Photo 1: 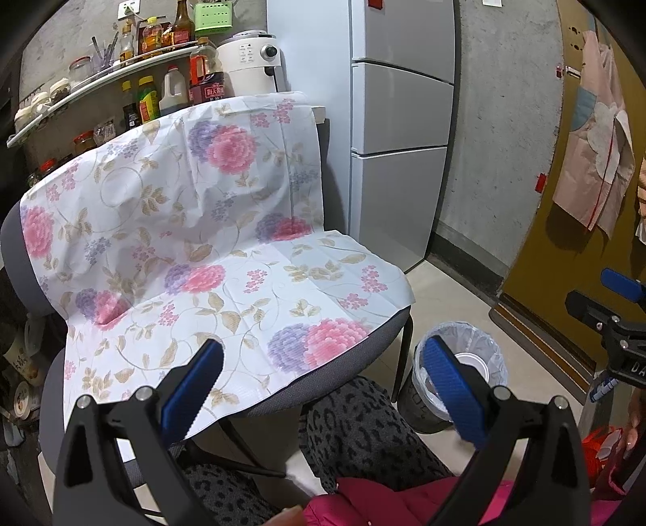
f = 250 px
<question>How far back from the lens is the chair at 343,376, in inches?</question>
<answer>About 13.6 in.</answer>
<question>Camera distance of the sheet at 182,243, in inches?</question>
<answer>About 19.0 in.</answer>
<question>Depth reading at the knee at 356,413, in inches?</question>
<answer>About 12.7 in.</answer>
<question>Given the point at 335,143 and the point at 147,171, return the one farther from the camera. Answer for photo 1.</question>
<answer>The point at 335,143.</answer>
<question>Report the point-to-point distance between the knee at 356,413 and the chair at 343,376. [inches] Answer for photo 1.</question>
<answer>About 2.4 in.</answer>
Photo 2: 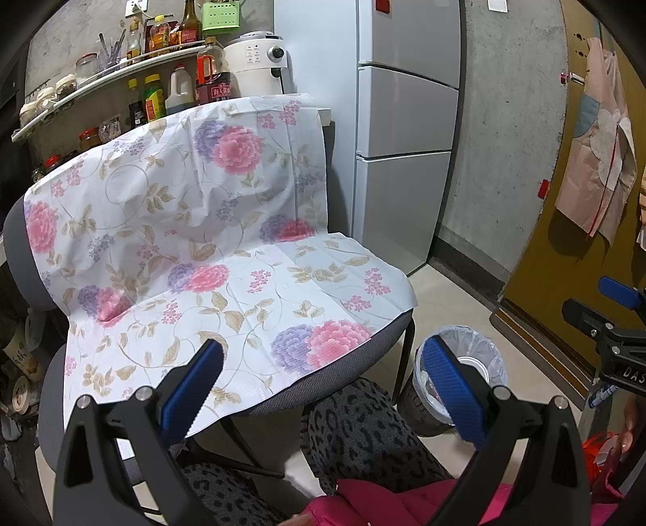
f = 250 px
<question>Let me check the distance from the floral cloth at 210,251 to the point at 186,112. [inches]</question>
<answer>About 12.9 in.</answer>
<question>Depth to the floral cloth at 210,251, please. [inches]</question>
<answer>About 21.2 in.</answer>
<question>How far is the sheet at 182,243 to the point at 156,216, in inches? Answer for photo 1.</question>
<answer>About 3.5 in.</answer>
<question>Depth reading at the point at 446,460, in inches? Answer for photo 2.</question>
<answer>About 21.5 in.</answer>
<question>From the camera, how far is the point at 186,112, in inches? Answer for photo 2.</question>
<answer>About 15.4 in.</answer>
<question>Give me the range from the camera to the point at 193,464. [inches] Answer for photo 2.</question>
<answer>About 10.6 in.</answer>
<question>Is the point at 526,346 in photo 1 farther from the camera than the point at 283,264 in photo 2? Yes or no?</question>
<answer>Yes.</answer>
